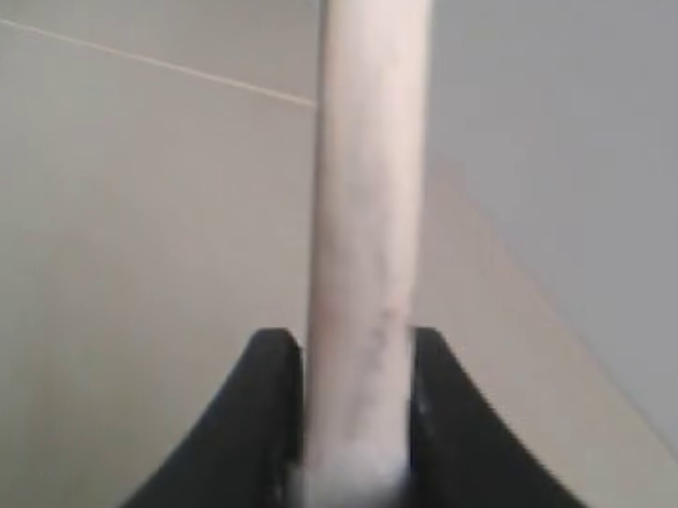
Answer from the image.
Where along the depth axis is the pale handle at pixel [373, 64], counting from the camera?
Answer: ~85mm
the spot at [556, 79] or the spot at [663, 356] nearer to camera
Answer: the spot at [663, 356]
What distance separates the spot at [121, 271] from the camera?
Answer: ~412mm
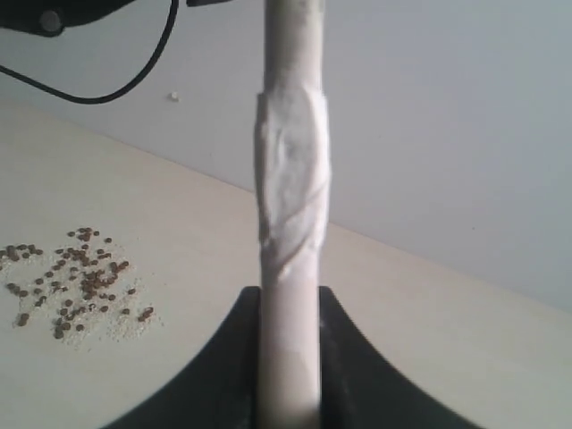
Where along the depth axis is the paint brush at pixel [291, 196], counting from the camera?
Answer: ~80mm
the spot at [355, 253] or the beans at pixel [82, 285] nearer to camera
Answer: the beans at pixel [82, 285]
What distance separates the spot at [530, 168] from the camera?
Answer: ~609mm
